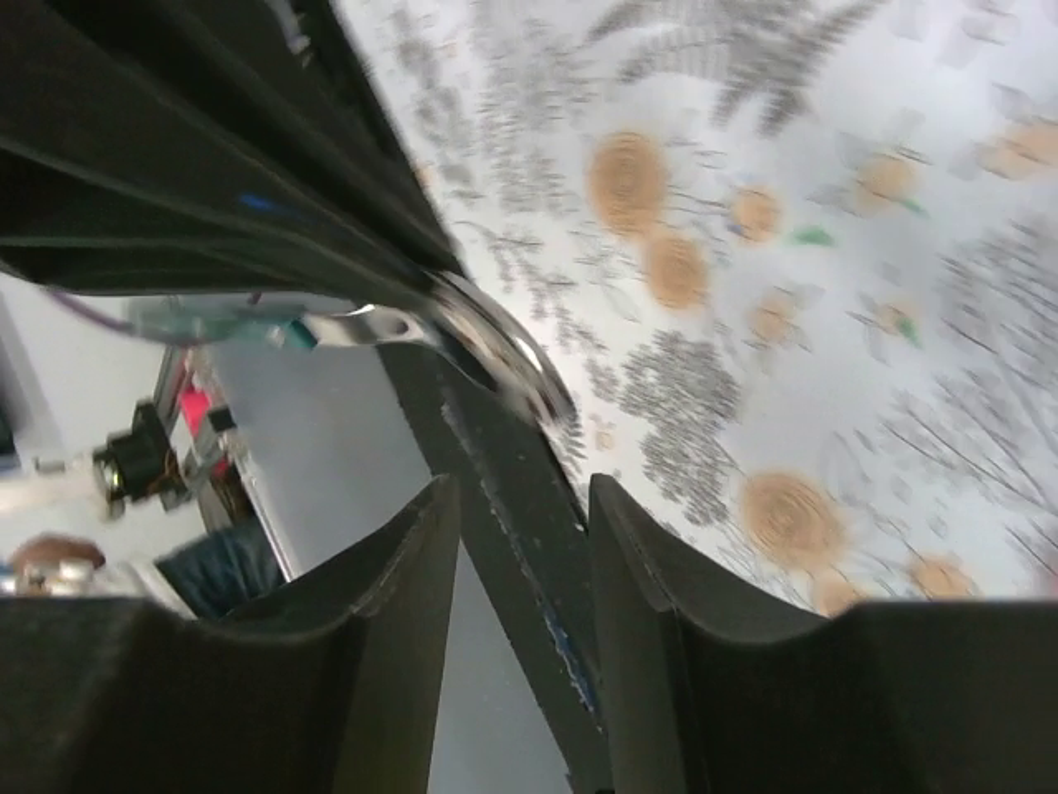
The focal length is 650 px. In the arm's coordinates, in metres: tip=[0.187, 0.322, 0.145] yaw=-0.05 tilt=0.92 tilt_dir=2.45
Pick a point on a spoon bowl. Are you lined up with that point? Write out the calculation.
Spoon bowl: at (496, 348)
Going straight down, the gripper lands at: (788, 366)
Gap right in the picture ≈ -0.001 m
Gap up in the picture ≈ 0.035 m
Picture right, in the arm's axes = (cos(yaw), sin(yaw)) = (cos(-0.05), sin(-0.05)) = (0.999, -0.050)
Picture up, in the arm's axes = (-sin(yaw), cos(yaw)) = (0.050, 0.999)
Move = gap right × picture right + gap up × picture up = -0.001 × (0.999, -0.050) + 0.035 × (0.050, 0.999) = (0.001, 0.035) m
Goal = tip + move = (0.187, 0.322) + (0.001, 0.035) = (0.188, 0.357) m
Distance to move = √(0.001² + 0.035²) = 0.035 m
Lined up (within 0.02 m)? 0.035 ≥ 0.02, so no
